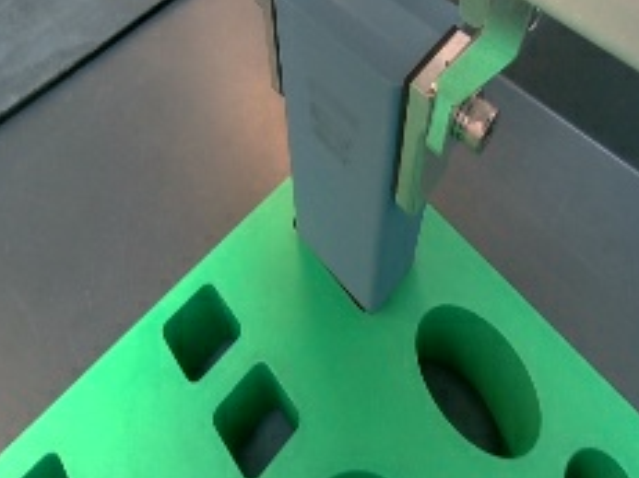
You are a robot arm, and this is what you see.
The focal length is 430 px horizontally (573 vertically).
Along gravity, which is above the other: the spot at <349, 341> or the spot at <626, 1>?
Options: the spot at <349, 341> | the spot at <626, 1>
the spot at <626, 1>
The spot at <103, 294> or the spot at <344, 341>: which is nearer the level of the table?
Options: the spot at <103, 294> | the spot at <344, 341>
the spot at <103, 294>
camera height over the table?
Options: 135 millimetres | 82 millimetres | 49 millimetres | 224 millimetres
224 millimetres
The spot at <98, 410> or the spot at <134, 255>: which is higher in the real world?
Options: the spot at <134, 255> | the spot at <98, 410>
the spot at <98, 410>
